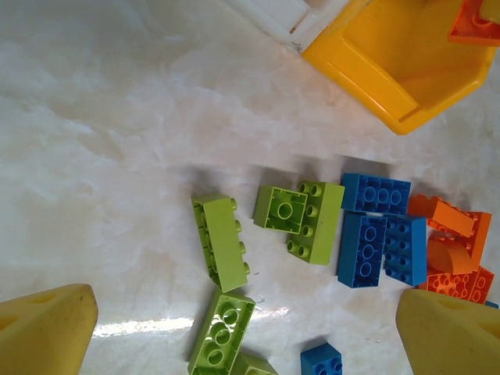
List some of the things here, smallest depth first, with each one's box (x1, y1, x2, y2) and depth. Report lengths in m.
- green toy brick: [192, 194, 250, 292]; 0.203 m
- green toy brick: [188, 291, 255, 375]; 0.229 m
- green toy brick: [254, 185, 307, 234]; 0.229 m
- green toy brick: [287, 181, 345, 265]; 0.234 m
- blue toy brick: [341, 173, 411, 215]; 0.261 m
- blue toy brick: [338, 212, 387, 288]; 0.275 m
- blue toy brick: [384, 215, 427, 287]; 0.285 m
- yellow plastic bin: [302, 0, 496, 134]; 0.289 m
- orange toy brick: [408, 195, 474, 238]; 0.291 m
- orange toy brick: [427, 237, 474, 275]; 0.310 m
- orange toy brick: [453, 212, 492, 270]; 0.323 m
- orange toy brick: [418, 267, 473, 300]; 0.330 m
- orange toy brick: [470, 266, 495, 304]; 0.346 m

